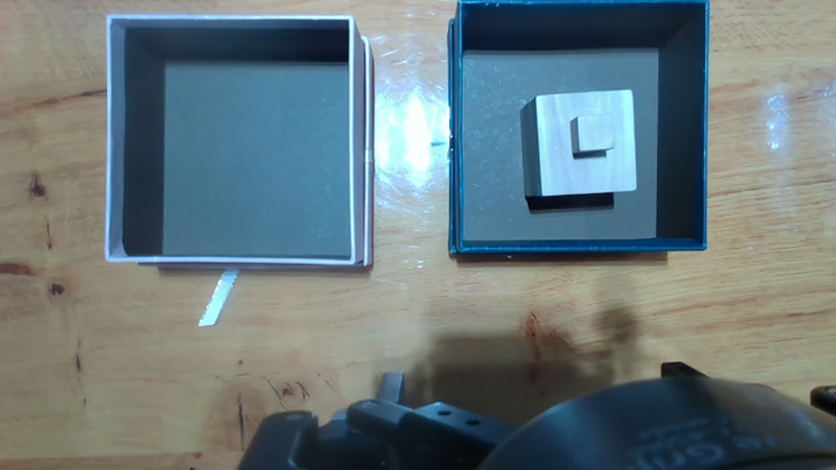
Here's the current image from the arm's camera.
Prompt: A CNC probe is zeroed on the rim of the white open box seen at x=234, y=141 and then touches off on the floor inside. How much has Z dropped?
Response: 7.4cm

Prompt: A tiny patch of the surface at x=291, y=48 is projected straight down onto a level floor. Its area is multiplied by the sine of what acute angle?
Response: 4°

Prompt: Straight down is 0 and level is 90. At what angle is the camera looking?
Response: 1°

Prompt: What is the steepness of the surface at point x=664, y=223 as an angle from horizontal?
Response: 87°

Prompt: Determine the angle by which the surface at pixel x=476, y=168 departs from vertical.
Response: 89°

